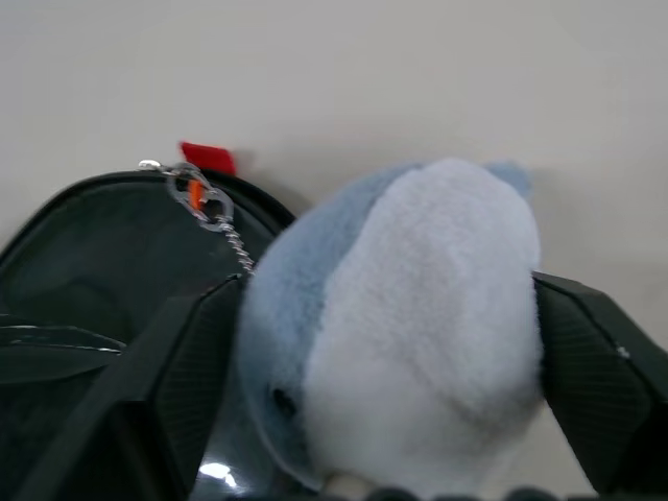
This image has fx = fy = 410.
Out of the blue-and-white plush toy at x=407, y=325 and the spot at pixel x=121, y=300, which one is the farther away?
Answer: the spot at pixel x=121, y=300
How far does the camera sit from the spot at pixel x=401, y=381? Give it in meters.
Answer: roughly 0.076 m
Let me know the depth of the spot at pixel x=190, y=307. Give it in meters.
Answer: roughly 0.076 m
is the spot at pixel x=358, y=362 further away than 0.04 m from cam
True or false?
Answer: true
Estimate depth: the spot at pixel x=351, y=409. Give it in meters.
Answer: roughly 0.076 m
From the camera, how far is the spot at pixel x=535, y=264? Give it in meters.
Answer: roughly 0.093 m
Could you check if the spot at pixel x=565, y=385 is closer to the camera than 0.05 m? True or false?
Answer: false
Straight-line distance, the spot at pixel x=351, y=409 to the blue-and-white plush toy at x=407, y=325? Give it in meters.
Answer: roughly 0.019 m
